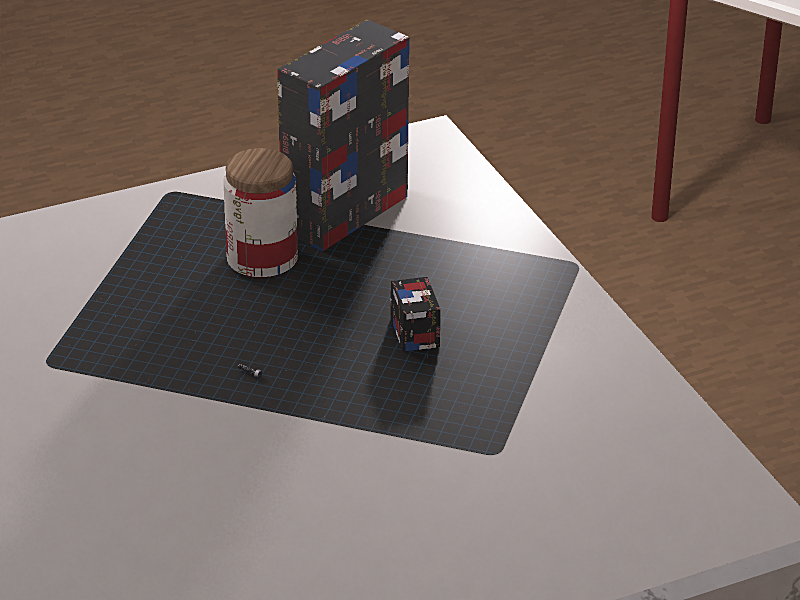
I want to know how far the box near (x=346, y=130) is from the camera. 2.51 meters.
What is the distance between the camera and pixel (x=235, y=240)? 2.50 meters.
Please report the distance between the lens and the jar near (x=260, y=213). 2.46 meters.
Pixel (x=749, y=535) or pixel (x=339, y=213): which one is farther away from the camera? Pixel (x=339, y=213).
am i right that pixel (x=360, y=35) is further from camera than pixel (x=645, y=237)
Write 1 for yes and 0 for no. 0
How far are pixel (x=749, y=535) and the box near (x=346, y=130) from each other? 0.66 meters.
